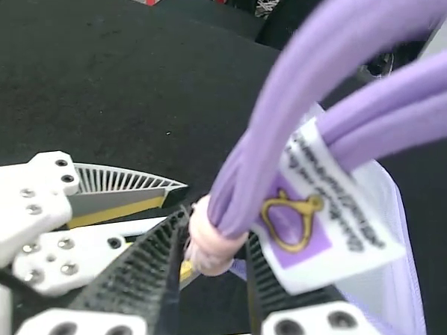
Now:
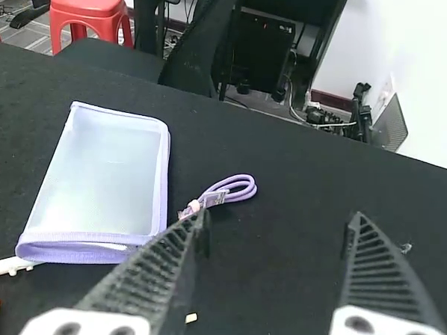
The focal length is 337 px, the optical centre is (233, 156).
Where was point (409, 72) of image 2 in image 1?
out of view
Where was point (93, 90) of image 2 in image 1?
[187, 46]
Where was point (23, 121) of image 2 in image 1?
[114, 74]
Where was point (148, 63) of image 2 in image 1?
[240, 21]
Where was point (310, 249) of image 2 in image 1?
[440, 276]
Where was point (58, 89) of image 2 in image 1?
[152, 41]
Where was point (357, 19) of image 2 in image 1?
out of view
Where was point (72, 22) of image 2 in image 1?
out of view
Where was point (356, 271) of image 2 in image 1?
on the gripper
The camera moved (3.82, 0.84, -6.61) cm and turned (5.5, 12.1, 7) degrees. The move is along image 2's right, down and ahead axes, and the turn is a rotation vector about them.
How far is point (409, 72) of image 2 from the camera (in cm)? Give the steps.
Match in image 1: out of view, so can't triangulate
Depth ≈ 139.5 cm
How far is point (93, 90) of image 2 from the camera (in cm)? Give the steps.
Match in image 1: (187, 46)
Lens distortion: small
Without the rotation = (187, 46) rotated by (-5.5, -12.1, -7) degrees = (102, 87)
Shift in x = 102 − 93 = 9 px, too small to triangulate
Depth ≈ 48.2 cm
